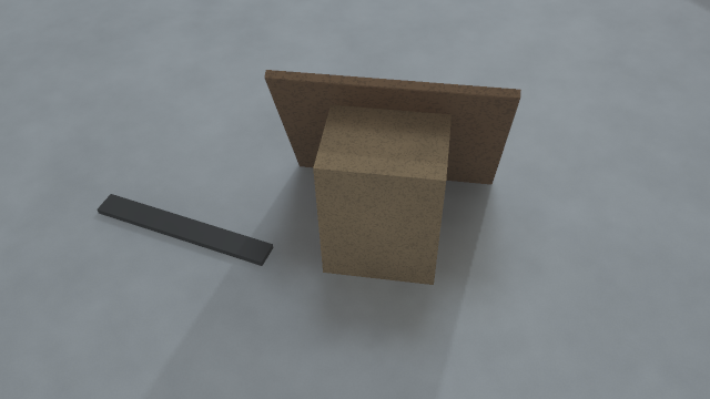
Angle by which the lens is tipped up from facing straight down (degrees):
43
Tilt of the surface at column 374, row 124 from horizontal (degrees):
0
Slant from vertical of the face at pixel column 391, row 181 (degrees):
2
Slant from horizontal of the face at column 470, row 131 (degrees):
67
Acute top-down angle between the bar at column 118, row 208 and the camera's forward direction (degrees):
67
